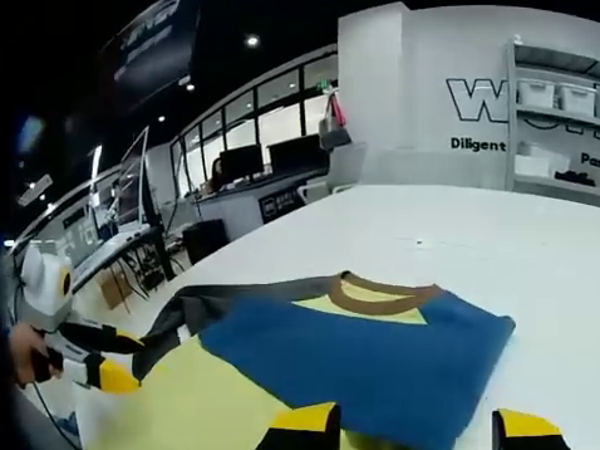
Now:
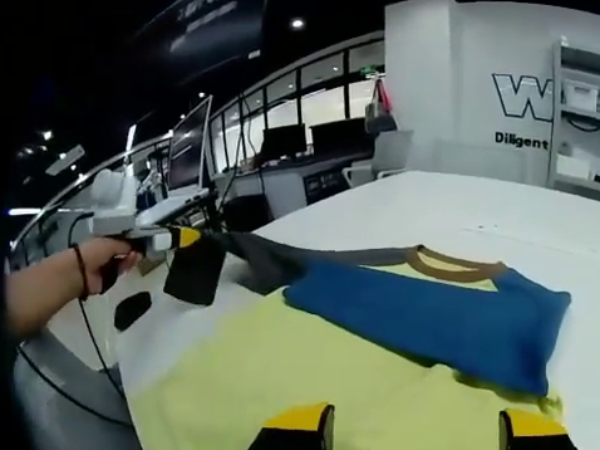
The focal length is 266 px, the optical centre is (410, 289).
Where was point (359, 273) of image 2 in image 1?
[274, 312]
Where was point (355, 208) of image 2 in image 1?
[295, 232]
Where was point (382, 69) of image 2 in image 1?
[336, 83]
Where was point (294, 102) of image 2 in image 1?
[252, 122]
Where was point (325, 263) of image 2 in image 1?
[244, 301]
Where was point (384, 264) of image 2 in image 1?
[303, 298]
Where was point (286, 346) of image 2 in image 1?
[199, 400]
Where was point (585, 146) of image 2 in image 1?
[543, 144]
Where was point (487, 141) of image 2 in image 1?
[443, 148]
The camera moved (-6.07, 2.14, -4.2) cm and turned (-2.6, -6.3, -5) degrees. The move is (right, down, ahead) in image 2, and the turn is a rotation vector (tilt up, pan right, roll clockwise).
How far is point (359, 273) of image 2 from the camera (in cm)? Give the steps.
Match in image 1: (274, 312)
Lens distortion: too large to triangulate
Estimated depth ≈ 33.4 cm
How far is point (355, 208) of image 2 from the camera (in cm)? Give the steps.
Match in image 1: (295, 232)
Lens distortion: too large to triangulate
Estimated depth ≈ 63.0 cm
